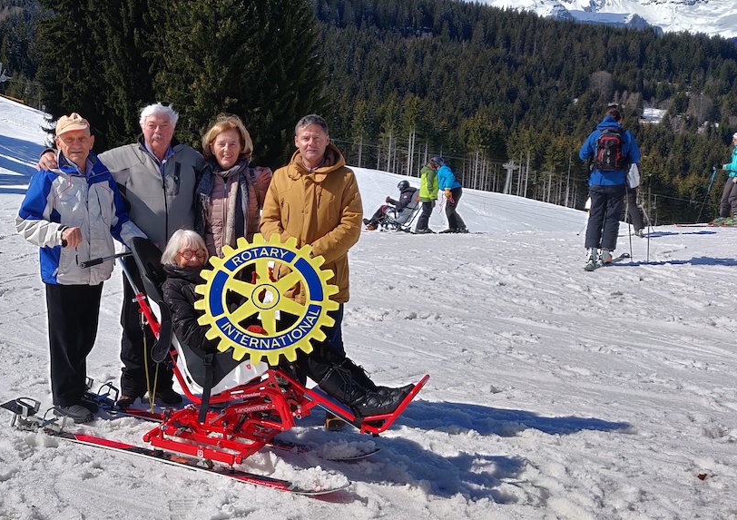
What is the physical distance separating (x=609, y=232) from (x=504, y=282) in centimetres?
180

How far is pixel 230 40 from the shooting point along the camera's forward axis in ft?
65.1

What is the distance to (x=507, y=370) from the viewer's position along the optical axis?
5866 mm

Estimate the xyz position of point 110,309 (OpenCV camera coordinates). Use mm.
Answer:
(-2835, 538, 7319)

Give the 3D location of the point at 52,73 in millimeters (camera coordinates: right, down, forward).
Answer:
(-11609, -6828, 24439)

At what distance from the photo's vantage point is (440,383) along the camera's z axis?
17.7 feet

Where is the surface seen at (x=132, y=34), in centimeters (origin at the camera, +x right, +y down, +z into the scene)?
(-784, -752, 2212)

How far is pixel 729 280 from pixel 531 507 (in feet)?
24.9

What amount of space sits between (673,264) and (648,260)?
391 millimetres

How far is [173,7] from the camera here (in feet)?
66.5

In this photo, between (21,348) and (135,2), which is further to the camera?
(135,2)

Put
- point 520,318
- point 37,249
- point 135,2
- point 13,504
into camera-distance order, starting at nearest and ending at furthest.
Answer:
point 13,504 → point 520,318 → point 37,249 → point 135,2

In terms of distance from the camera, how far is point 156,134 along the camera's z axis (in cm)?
419

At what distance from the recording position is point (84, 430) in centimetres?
411

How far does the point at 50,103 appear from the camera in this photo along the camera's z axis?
84.3 ft

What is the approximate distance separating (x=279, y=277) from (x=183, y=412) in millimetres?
1024

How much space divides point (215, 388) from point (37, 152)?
104 feet

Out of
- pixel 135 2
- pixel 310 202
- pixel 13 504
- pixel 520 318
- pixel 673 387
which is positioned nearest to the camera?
pixel 13 504

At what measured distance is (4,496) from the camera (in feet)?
10.5

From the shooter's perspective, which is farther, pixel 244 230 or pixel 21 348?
pixel 21 348

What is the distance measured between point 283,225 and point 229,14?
17.6 metres

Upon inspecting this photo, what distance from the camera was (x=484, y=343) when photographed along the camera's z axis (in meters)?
6.67

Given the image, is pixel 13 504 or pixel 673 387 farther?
pixel 673 387
